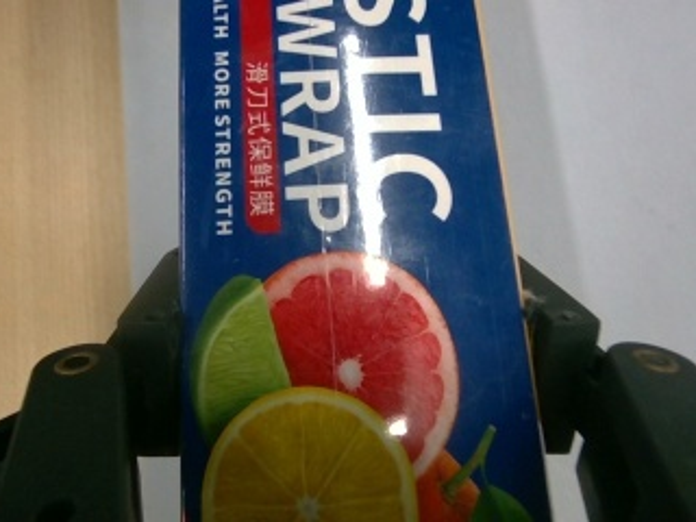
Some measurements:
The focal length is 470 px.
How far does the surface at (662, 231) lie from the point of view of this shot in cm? The image puts the surface at (662, 231) at a depth of 16.6 cm.
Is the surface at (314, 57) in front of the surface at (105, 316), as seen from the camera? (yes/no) yes
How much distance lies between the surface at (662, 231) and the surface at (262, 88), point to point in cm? The vector from the surface at (662, 231) to the surface at (262, 88) has a length of 15.5 cm.
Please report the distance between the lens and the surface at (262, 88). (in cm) From the viewpoint of this photo, the surface at (262, 88) is 6.6 cm away.
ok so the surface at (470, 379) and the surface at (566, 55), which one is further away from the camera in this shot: From the camera's viewpoint, the farther of the surface at (470, 379) and the surface at (566, 55) is the surface at (566, 55).
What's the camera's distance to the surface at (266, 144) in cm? The surface at (266, 144) lies at roughly 6.5 cm from the camera.
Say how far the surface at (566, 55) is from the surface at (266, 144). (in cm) The segment joining the surface at (566, 55) and the surface at (266, 144) has a length of 15.6 cm.
